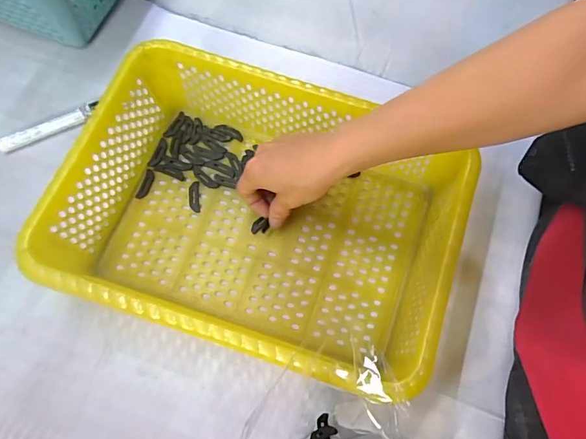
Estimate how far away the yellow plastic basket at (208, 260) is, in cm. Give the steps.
Edges: (65, 157), (451, 289)
Real span ≈ 39.0 cm
Span in the image = √((451 − 65)² + (289 − 157)²) = 408 px
Focal length ≈ 440 px
Depth = focal length × real span ÷ span in the image = 440 × 39.0 ÷ 408 = 42.1 cm
